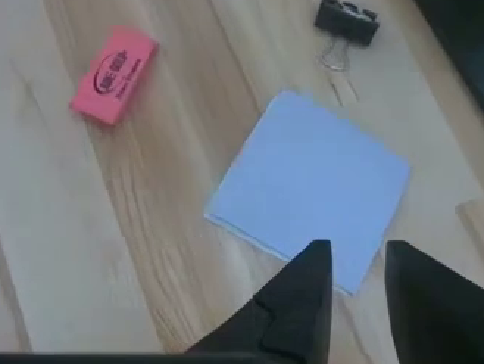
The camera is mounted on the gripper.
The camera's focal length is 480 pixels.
Query: Sideways distance, fingertips to the pink eraser?
Result: 10.1 cm to the left
Query: Tell me the up/down offset of the pink eraser relative to the end effector's line of sight in the wrist image.
Result: 2.0 cm up
Query: Report the distance the pink eraser lies ahead of the fingertips along the gripper's heading.
Result: about 12.0 cm
